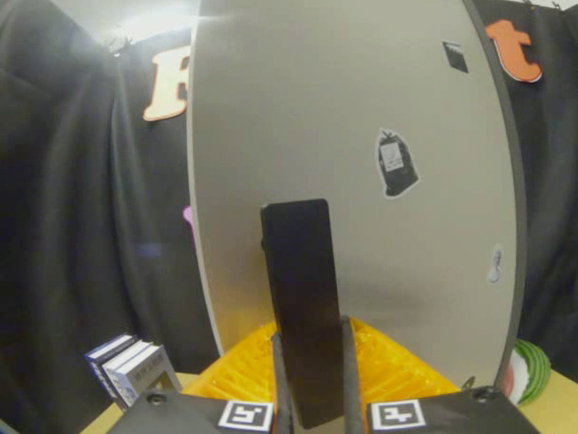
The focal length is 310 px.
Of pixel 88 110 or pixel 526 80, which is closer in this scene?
pixel 526 80

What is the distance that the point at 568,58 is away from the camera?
553 mm

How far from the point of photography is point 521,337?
733mm

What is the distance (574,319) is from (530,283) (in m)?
0.323

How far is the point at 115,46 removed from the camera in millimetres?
921

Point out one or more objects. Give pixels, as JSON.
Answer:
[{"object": "white shoe cabinet door", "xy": [358, 124]}, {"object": "flat black upright handle", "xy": [300, 267]}]

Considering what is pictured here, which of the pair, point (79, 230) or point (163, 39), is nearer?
point (79, 230)

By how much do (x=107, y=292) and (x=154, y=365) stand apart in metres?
0.369

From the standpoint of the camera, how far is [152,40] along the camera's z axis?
89.2 centimetres

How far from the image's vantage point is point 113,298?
81.4cm

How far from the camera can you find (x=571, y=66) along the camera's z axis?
55.4cm

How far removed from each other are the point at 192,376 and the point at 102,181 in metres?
0.729

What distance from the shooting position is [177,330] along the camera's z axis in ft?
2.805

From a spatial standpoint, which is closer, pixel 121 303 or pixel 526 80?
pixel 526 80

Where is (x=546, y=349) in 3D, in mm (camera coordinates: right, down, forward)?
(876, 573, 717)

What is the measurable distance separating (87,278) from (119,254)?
6.19 inches

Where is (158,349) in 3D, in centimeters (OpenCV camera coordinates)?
(-29.2, 33.1, 58.0)

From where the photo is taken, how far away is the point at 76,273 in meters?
0.706
